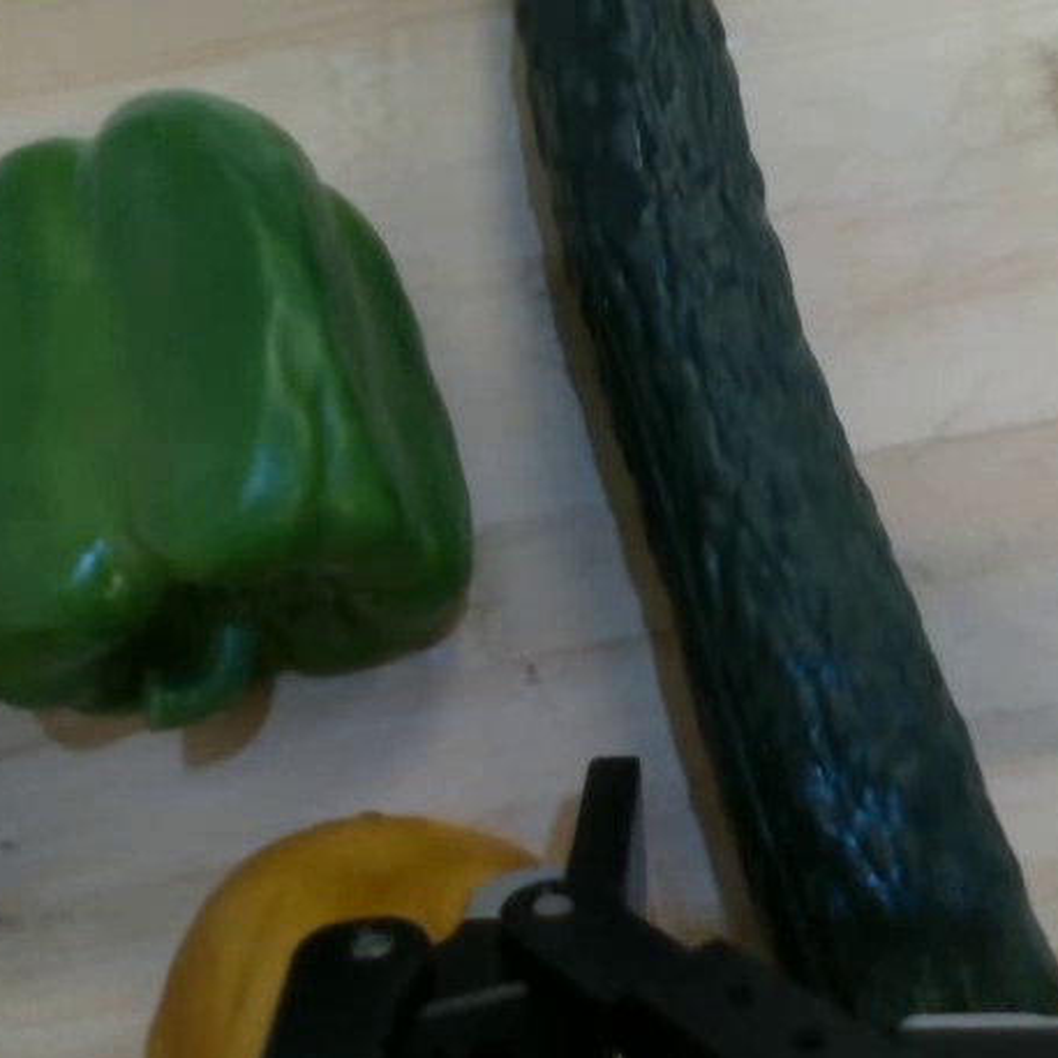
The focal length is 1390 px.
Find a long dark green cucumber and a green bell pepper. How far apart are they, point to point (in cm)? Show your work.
Long dark green cucumber: at (779, 578), depth ≈ 21.0 cm
Green bell pepper: at (190, 407), depth ≈ 18.4 cm
Offset across the image ≈ 8.2 cm
Depth offset = 21.0 - 18.4 = 2.6 cm
Straight-line distance = sqrt(offset across the image^2 + depth offset^2) = sqrt(8.2^2 + 2.6^2) = 8.6 cm
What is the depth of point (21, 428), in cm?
18.7
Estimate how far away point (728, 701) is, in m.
0.210
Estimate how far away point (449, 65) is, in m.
0.269
